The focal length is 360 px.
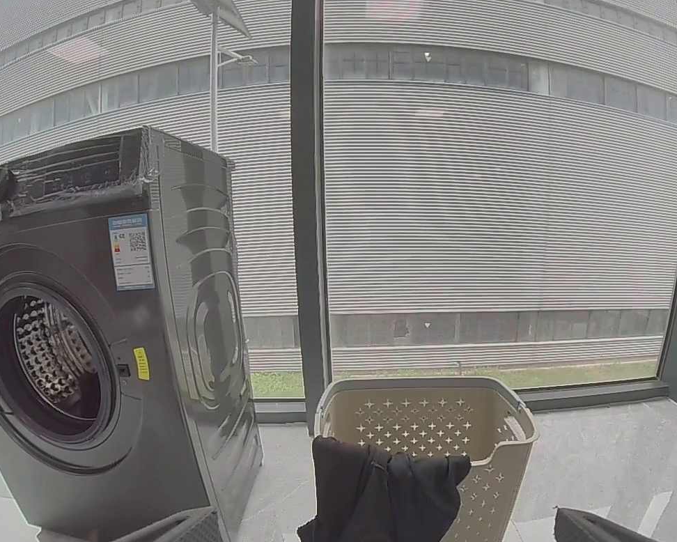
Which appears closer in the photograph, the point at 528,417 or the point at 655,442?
the point at 528,417

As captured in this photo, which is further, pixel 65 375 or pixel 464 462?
pixel 65 375

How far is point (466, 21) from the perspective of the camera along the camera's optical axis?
99.7 centimetres

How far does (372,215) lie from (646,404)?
1.311 m

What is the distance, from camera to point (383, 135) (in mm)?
1074

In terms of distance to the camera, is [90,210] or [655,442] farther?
[655,442]

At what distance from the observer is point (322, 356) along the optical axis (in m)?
1.066

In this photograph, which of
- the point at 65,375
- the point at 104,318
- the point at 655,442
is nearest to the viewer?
the point at 104,318

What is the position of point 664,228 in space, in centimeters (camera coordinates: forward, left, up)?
(106.6, -122.4, 21.3)

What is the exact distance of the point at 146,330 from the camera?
1.735ft

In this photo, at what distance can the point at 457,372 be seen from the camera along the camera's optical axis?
1.193m

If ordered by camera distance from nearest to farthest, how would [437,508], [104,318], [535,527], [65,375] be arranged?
[437,508] < [104,318] < [535,527] < [65,375]

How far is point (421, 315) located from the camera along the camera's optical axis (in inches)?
45.78

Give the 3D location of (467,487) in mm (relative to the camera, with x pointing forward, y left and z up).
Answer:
(496, -206, -348)

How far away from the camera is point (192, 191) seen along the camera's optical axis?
2.126ft

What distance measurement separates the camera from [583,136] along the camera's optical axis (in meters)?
1.040

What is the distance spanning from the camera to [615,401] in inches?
44.23

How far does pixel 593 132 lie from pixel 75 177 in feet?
4.600

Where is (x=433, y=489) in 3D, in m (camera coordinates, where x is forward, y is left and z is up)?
(0.462, -0.138, -0.322)

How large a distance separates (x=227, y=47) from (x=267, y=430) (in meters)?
1.263

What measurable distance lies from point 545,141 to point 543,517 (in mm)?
1111

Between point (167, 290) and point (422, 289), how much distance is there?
2.643 ft

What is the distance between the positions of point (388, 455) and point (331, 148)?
0.877 meters
